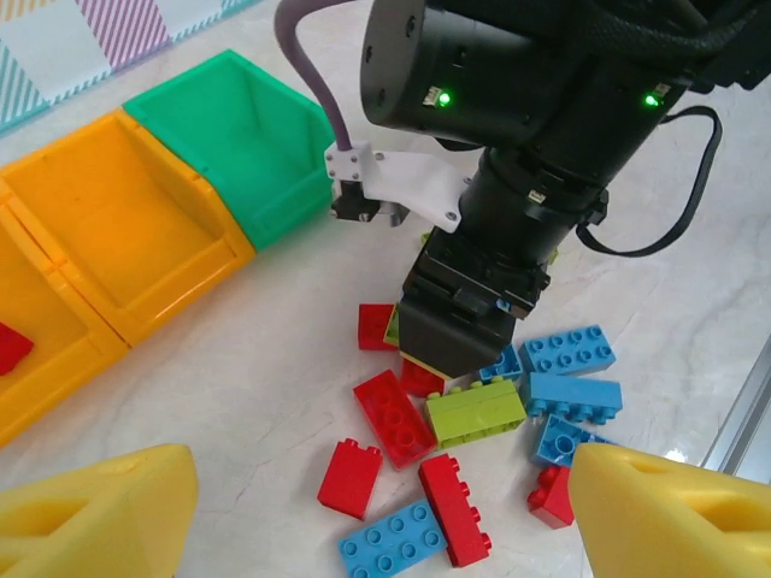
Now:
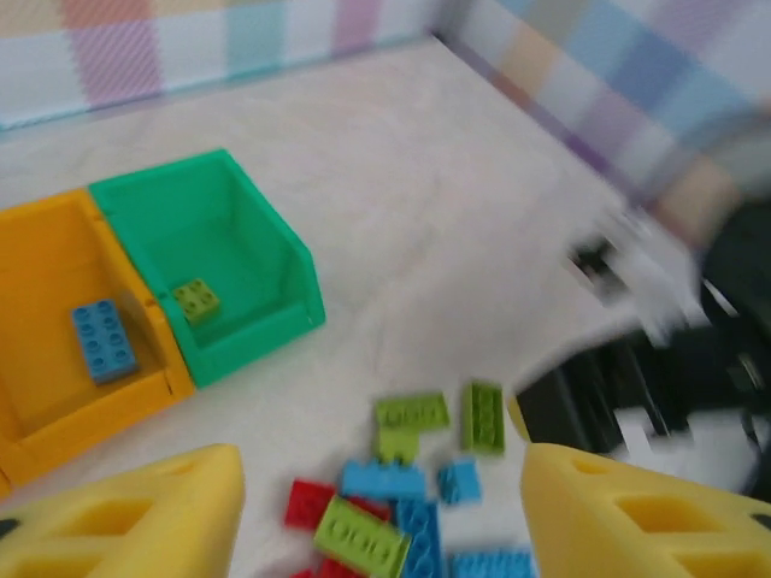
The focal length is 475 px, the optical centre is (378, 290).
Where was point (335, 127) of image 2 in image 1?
[333, 23]
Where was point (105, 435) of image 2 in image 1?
[189, 297]
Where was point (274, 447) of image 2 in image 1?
[337, 290]
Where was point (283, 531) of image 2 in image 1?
[360, 352]
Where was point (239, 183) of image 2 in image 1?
[249, 73]
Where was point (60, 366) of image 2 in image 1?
[143, 264]
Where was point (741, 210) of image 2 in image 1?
moved
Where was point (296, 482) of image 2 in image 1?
[361, 306]
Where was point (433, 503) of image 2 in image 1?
hidden
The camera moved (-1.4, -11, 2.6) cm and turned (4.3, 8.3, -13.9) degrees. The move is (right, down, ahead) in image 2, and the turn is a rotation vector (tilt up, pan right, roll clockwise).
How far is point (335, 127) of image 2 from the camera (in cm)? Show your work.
In image 1: (333, 23)
Lens distortion: small
With the camera's turn undone = (333, 23) rotated by (-4.3, -8.3, 13.9) degrees = (326, 53)
Disparity in y = 53 - 127 = -74 px
Pixels from centre = 53 - 290 = -237 px
Depth = (focal length * move down - pixels from centre * move ahead) / disparity = (475 * (-11) - (-237) * 2.6) / (-74) = (-5225 - (-616.2)) / (-74) = -4608.8 / (-74) = 62.3 cm
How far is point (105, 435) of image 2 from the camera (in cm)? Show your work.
In image 1: (189, 297)
Lens distortion: small
With the camera's turn undone = (189, 297) rotated by (-4.3, -8.3, 13.9) degrees = (104, 276)
Disparity in y = 276 - 435 = -159 px
Pixels from centre = 276 - 290 = -14 px
Depth = (focal length * move down - pixels from centre * move ahead) / disparity = (475 * (-11) - (-14) * 2.6) / (-159) = (-5225 - (-36.4)) / (-159) = -5188.6 / (-159) = 32.6 cm
